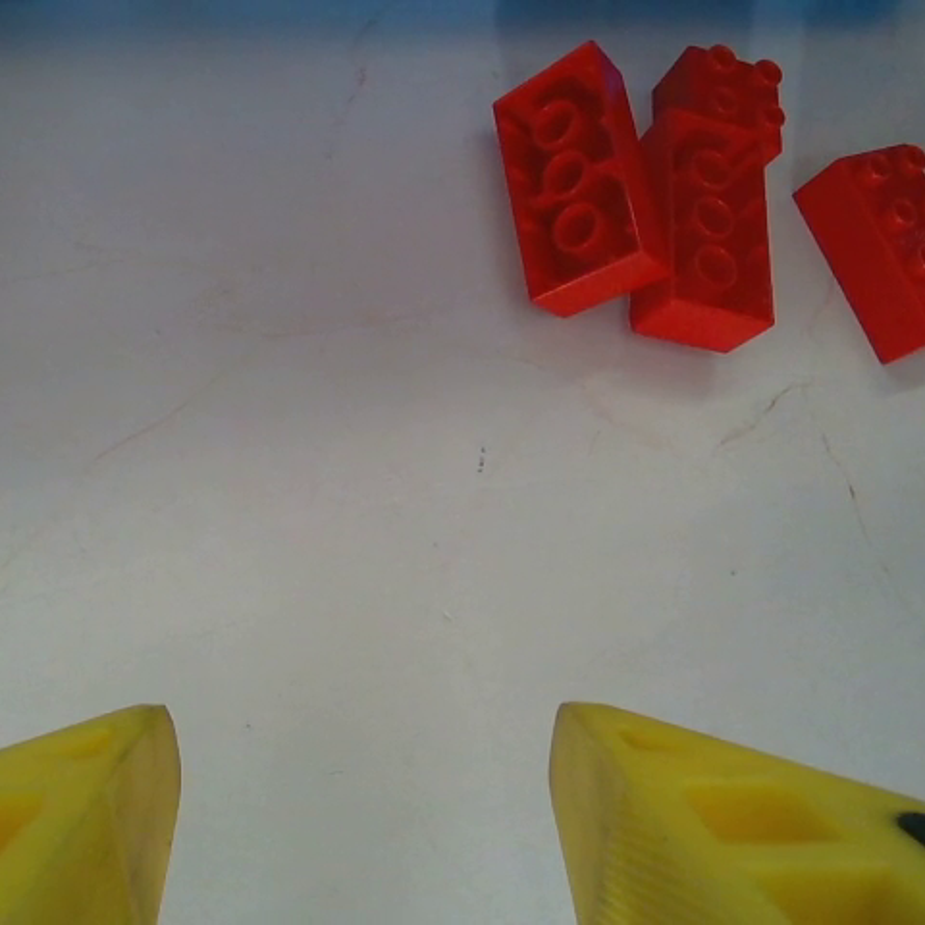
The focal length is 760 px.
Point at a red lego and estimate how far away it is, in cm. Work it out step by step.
Position in the image: (575, 174)
Edges: (546, 69), (604, 299)
Apparent size = sqrt((604 - 546)^2 + (299 - 69)^2) = 237 px
Physical size: about 6.6 cm
Depth = focal length * physical size / apparent size = 760 * 6.6 / 237 = 21.2 cm
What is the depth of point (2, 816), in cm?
7.2
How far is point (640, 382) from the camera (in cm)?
21.4
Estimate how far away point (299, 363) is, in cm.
19.2
